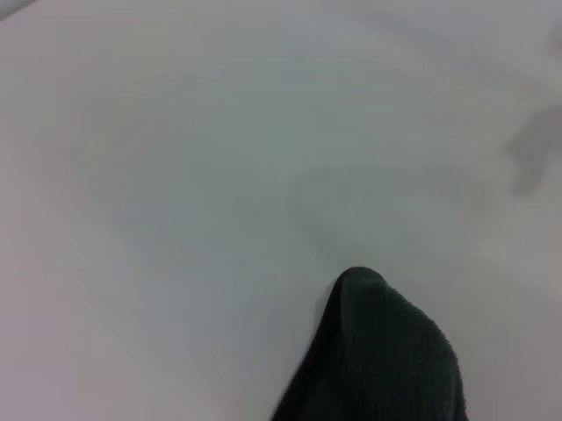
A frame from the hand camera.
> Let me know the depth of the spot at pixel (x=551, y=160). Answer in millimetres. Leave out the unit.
289
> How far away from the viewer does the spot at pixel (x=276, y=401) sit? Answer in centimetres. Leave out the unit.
20.4
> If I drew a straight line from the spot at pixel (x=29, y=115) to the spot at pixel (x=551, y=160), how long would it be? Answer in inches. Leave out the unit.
10.9
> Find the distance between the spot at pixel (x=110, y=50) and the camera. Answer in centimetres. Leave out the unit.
31.6
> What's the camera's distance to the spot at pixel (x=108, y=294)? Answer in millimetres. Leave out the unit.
225
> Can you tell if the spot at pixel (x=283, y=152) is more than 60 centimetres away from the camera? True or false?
False.
